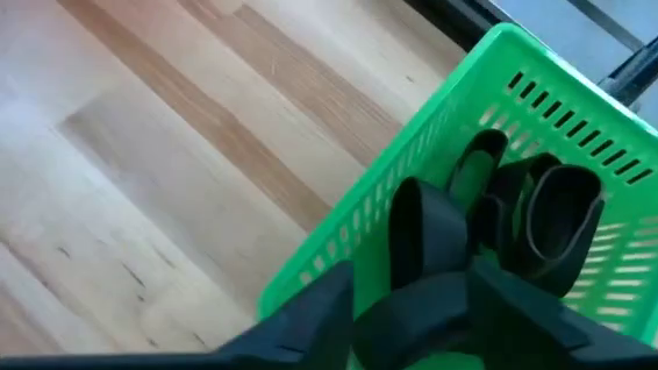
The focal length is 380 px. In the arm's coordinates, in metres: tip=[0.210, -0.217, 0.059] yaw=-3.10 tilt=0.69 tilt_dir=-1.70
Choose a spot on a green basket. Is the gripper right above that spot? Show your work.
Green basket: pixel (605, 169)
Going straight down, the gripper lands at: (399, 285)
Gap right in the image ≈ 0.100 m
Gap up in the image ≈ 0.057 m
Image right, in the arm's axes = (cos(yaw), sin(yaw)) = (cos(-3.10), sin(-3.10)) = (-0.999, -0.042)
Image up, in the arm's axes = (-sin(yaw), cos(yaw)) = (0.042, -0.999)
Move = gap right · image right + gap up · image up = 0.100 · (-0.999, -0.042) + 0.057 · (0.042, -0.999) = (-0.098, -0.061) m
Target = tip + move = (0.210, -0.217) + (-0.098, -0.061) = (0.112, -0.278) m
Distance to move = √((-0.098)² + (-0.061)²) = 0.115 m
Lined up (within 0.02 m)? 0.115 ≥ 0.02, so no
